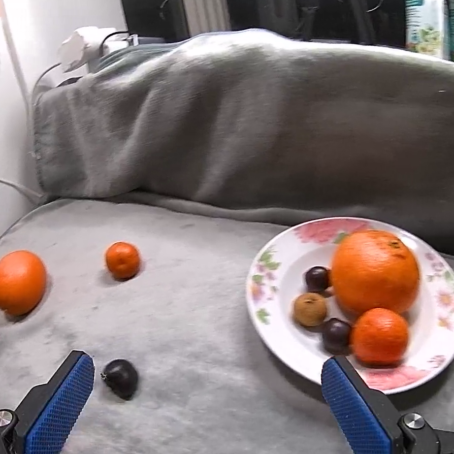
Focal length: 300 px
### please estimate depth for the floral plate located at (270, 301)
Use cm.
22cm.

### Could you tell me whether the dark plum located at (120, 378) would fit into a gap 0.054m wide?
Yes.

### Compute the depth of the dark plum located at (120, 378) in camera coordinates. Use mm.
197mm.

